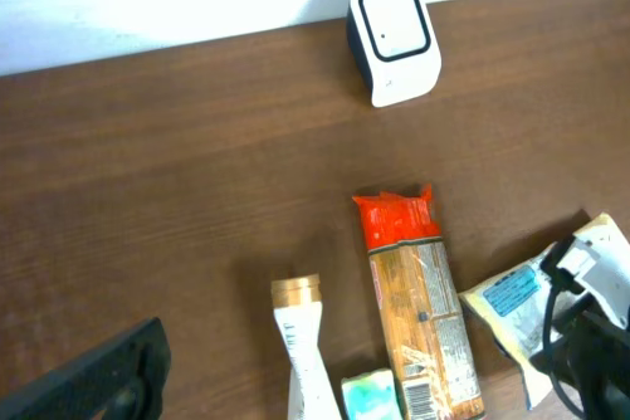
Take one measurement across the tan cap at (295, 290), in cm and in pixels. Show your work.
True size ≈ 4.5 cm
Opposite edges: (271, 295), (319, 287)
Apparent size = √((319 - 271)² + (295 - 287)²) = 49 px
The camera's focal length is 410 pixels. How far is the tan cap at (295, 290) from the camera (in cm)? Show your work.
Depth = focal length · true size / apparent size = 410 · 4.5 / 49 = 37.7 cm
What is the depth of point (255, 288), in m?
0.436
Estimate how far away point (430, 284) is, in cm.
42.7
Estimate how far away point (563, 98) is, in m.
0.571
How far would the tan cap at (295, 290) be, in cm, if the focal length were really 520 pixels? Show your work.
Depth = focal length · true size / apparent size = 520 · 4.5 / 49 = 47.8 cm
